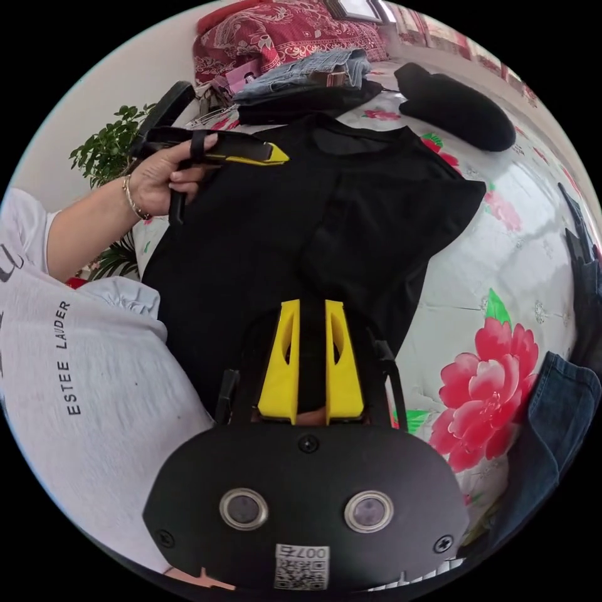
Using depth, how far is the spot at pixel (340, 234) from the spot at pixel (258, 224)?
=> 151 millimetres
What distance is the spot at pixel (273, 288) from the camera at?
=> 267 millimetres
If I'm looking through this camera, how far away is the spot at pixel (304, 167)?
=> 285 millimetres
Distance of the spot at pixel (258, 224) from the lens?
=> 294 millimetres
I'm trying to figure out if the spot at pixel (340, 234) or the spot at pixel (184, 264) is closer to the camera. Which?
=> the spot at pixel (340, 234)
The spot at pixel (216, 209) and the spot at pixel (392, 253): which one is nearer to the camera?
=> the spot at pixel (392, 253)
